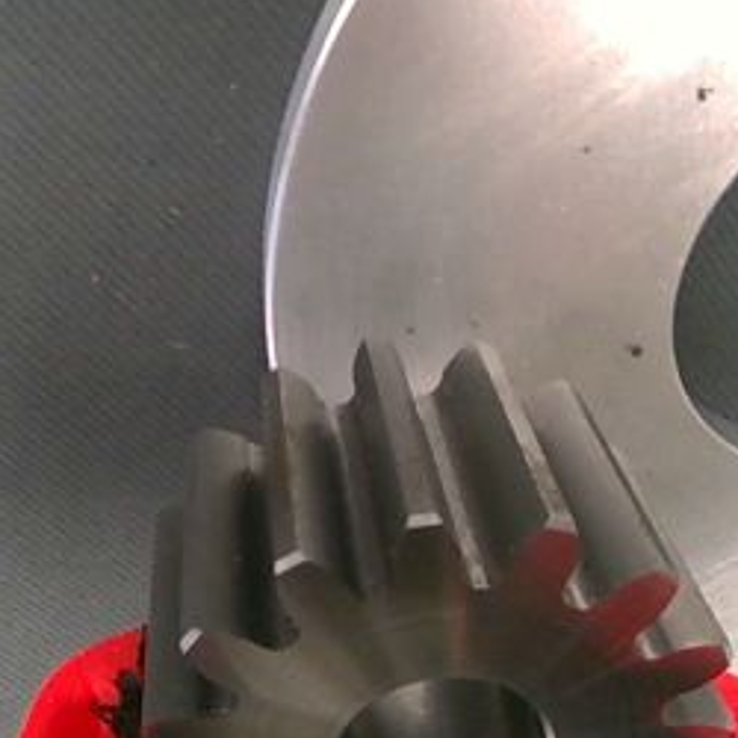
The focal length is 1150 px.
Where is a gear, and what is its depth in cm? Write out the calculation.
Location: (432, 659)
Edges: (149, 643), (721, 643)
Size in the image = 721 − 149 = 572 px
True size ≈ 3.9 cm
Distance = focal length × true size / size in the image = 1150 × 3.9 / 572 = 7.8 cm
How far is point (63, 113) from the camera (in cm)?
11.2
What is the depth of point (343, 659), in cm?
7.5
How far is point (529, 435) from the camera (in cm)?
7.8
